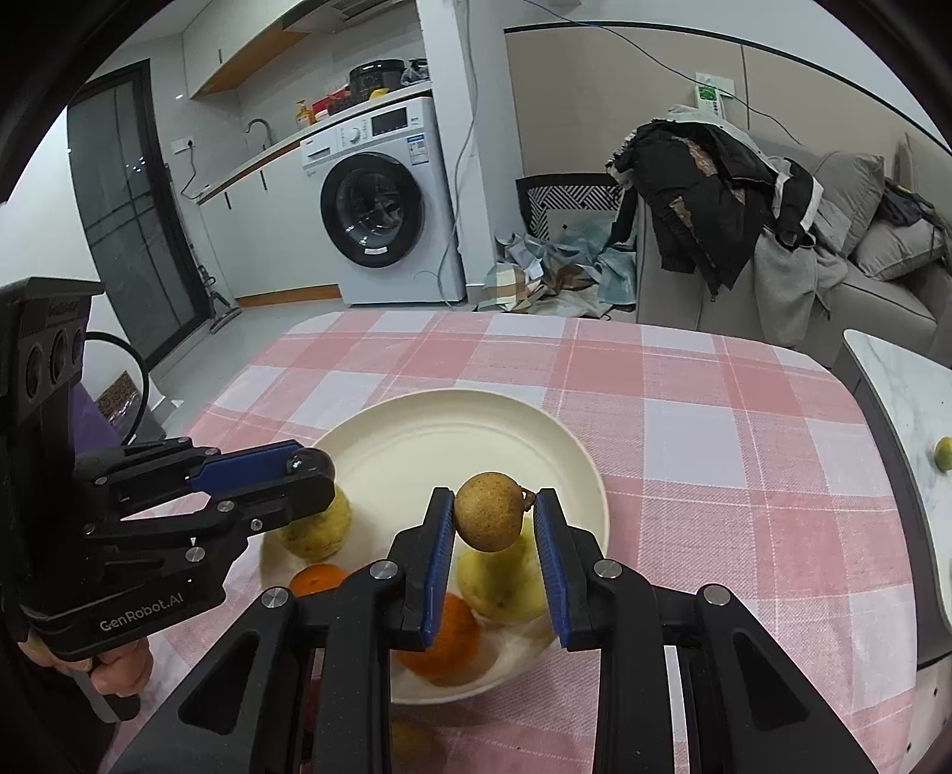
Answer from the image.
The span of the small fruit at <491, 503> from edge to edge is 2 cm.
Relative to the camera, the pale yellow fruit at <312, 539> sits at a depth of 16 cm.
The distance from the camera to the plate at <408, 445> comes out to 24 cm.
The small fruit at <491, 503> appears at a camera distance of 11 cm.
